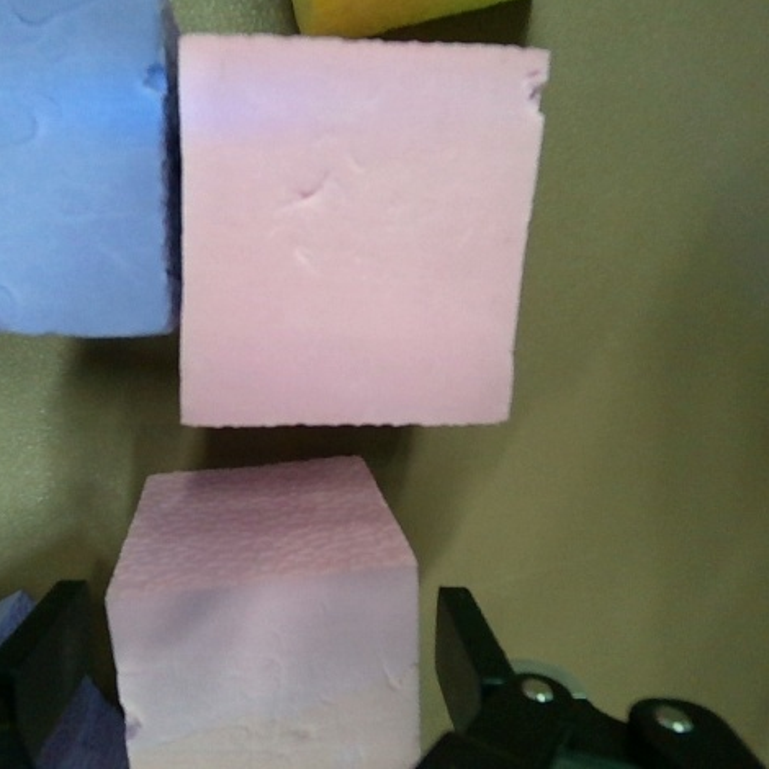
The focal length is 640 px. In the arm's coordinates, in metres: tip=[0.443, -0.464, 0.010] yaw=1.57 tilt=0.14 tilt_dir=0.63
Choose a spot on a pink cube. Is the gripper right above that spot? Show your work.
Pink cube: pixel (265, 638)
Spot straight below the gripper: (263, 623)
Error right in the picture ≈ 0.000 m
Error up in the picture ≈ 0.022 m (measured in the arm's xy plane; from this camera angle, the point appears below the landing spot)
Picture right, in the arm's axes = (cos(yaw), sin(yaw)) = (cos(1.57), sin(1.57)) = (0.001, 1.000)
Picture up, in the arm's axes = (-sin(yaw), cos(yaw)) = (-1.000, 0.001)
Move = error right · picture right + error up · picture up = 0.000 · (0.001, 1.000) + 0.022 · (-1.000, 0.001) = (-0.022, 0.000) m
Goal = tip + move = (0.443, -0.464) + (-0.022, 0.000) = (0.421, -0.464) m
Distance to move = √((-0.022)² + 0.000²) = 0.022 m
Lined up (within 0.02 m)? 0.022 ≥ 0.02, so no
